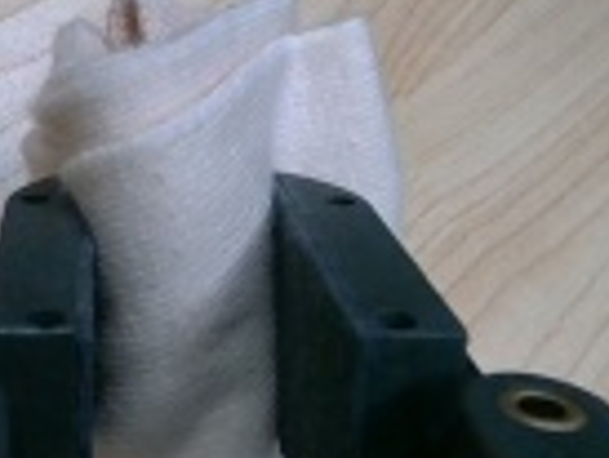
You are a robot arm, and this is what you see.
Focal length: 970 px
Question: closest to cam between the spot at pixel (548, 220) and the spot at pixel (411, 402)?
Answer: spot at pixel (411, 402)

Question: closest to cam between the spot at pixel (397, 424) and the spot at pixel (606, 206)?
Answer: spot at pixel (397, 424)

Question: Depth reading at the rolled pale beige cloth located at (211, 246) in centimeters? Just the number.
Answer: 9.3

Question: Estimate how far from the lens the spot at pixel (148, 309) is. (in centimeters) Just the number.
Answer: 9.1

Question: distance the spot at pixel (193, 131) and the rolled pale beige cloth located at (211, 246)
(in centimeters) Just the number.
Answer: 1.1

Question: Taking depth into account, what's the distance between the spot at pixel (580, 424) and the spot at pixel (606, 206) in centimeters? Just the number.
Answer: 13.9

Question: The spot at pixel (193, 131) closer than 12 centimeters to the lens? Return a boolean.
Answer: true

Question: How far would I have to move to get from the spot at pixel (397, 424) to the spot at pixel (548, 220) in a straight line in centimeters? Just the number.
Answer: 12.6

